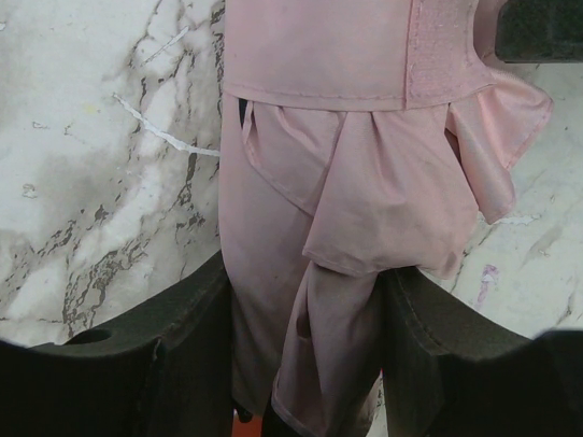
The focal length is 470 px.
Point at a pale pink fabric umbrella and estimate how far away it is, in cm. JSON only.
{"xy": [378, 128], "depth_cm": 9.4}
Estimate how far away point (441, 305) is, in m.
0.090
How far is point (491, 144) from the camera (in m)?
0.113
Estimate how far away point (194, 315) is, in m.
0.085
